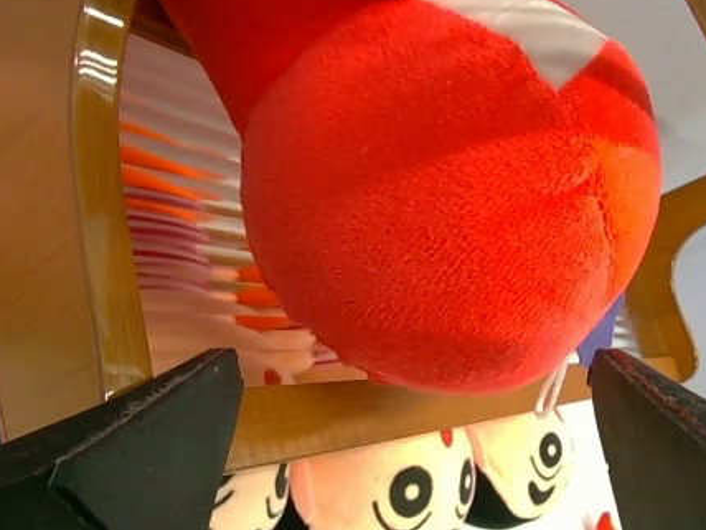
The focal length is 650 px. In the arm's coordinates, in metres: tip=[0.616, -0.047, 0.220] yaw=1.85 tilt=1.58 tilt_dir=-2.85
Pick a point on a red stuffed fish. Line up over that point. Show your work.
Red stuffed fish: pixel (451, 192)
Going straight down, the gripper lands at: (413, 358)
Offset right in the image ≈ -0.022 m (measured parallel to the ground, though from here the point appears right of the landing spot)
Offset up in the image ≈ 0.019 m
Image right, in the arm's axes = (cos(yaw), sin(yaw)) = (cos(1.85), sin(1.85)) = (-0.276, 0.961)
Image up, in the arm's axes = (-sin(yaw), cos(yaw)) = (-0.961, -0.276)
Move = offset right * image right + offset up * image up = -0.022 * (-0.276, 0.961) + 0.019 * (-0.961, -0.276) = (-0.012, -0.026) m
Goal = tip + move = (0.616, -0.047) + (-0.012, -0.026) = (0.604, -0.073) m
Length of the move = sqrt((-0.012)^2 + (-0.026)^2) = 0.029 m
Lined up to begin with (within 0.02 m)? 0.029 >= 0.02, so no
